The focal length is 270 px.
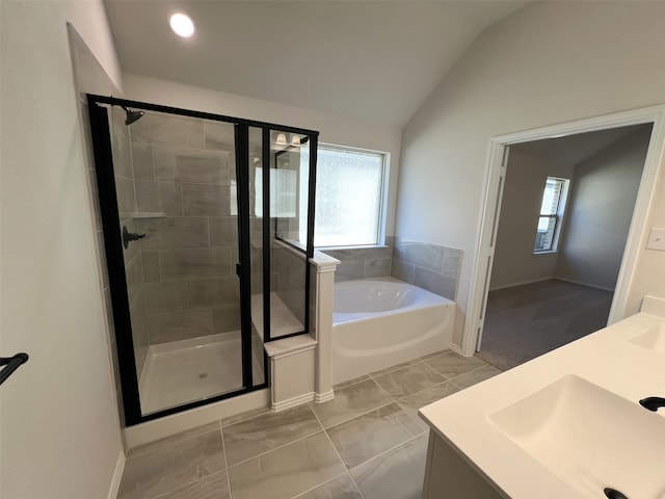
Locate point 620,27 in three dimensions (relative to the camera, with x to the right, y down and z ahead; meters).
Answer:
(1.67, -1.29, 1.55)

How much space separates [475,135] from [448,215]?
0.75 metres

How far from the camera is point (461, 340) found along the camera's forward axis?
2.62 meters

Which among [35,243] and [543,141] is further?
[543,141]

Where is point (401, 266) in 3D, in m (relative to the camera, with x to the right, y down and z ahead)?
(0.86, 0.21, 3.32)

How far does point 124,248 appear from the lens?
5.32ft

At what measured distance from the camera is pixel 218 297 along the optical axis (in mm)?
2656

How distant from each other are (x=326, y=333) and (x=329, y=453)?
0.69 metres

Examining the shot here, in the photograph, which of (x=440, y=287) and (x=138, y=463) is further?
(x=440, y=287)

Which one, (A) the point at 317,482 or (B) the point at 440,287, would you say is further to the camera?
(B) the point at 440,287

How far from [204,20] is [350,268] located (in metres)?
2.56

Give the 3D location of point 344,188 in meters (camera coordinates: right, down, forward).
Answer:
(0.14, -0.72, 3.19)

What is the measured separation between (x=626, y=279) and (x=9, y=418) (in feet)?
8.85

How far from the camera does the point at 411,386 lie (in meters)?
2.16

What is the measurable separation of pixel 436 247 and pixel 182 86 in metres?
2.75

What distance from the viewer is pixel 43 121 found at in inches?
33.1

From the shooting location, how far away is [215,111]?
2.32m

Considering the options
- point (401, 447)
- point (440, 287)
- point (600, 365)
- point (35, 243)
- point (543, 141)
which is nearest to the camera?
point (35, 243)

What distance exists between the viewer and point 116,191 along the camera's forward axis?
1.42 meters

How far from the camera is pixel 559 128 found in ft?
6.06

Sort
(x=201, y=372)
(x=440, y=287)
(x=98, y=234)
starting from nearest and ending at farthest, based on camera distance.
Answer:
(x=98, y=234), (x=201, y=372), (x=440, y=287)

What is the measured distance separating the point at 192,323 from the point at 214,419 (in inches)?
42.7

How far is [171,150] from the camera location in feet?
7.56
